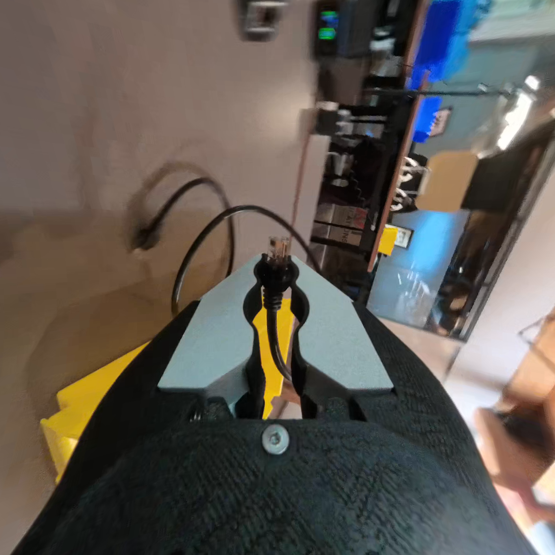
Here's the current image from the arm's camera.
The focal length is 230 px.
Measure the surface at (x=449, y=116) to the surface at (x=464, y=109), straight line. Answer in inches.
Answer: 54.2 in
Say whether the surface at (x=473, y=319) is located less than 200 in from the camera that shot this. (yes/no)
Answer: Yes
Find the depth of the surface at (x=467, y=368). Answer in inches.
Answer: 142.2 in
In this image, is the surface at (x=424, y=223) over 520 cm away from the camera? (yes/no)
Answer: No
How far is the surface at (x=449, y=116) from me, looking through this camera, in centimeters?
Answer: 205.2 cm
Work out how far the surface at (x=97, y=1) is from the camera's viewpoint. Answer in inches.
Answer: 5.8 in
